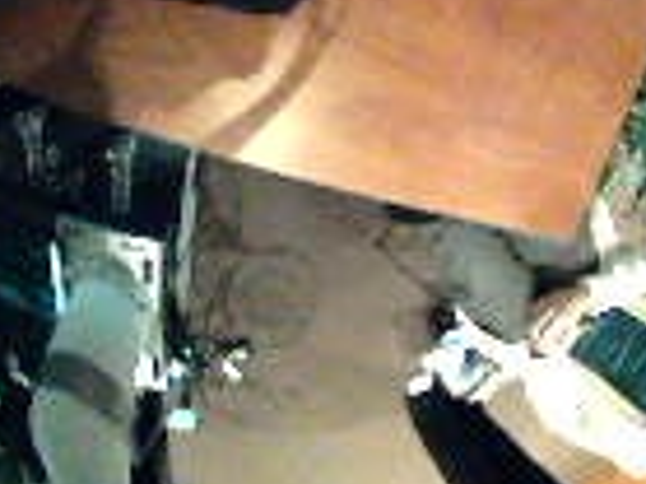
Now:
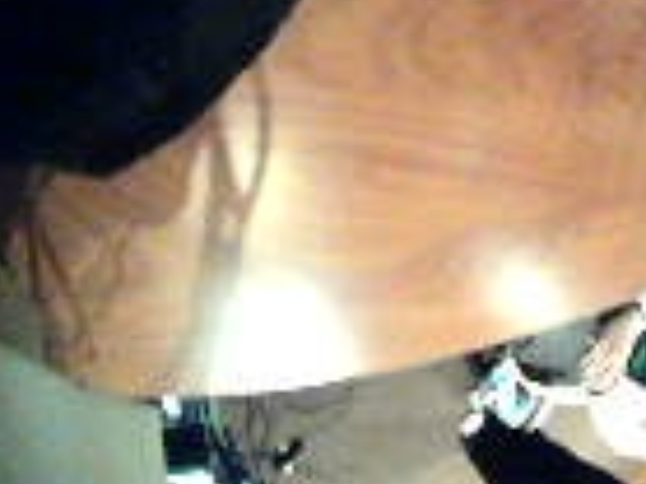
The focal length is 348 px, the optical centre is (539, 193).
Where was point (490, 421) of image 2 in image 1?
[436, 385]
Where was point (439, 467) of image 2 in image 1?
[380, 423]
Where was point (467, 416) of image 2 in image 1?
[415, 375]
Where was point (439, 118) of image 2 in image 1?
[379, 20]
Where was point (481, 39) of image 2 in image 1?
out of view
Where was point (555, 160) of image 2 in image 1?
[463, 74]
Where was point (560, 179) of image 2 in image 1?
[466, 90]
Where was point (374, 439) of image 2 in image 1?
[323, 372]
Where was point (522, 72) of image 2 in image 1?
[445, 6]
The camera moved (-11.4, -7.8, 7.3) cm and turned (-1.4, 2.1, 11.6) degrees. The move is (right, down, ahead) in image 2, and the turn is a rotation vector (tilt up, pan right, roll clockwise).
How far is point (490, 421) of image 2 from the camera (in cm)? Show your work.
Match in image 1: (436, 385)
Lens distortion: too large to triangulate
Estimated depth ≈ 132.4 cm
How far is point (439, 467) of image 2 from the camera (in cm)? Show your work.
Match in image 1: (380, 423)
Lens distortion: too large to triangulate
Estimated depth ≈ 126.8 cm
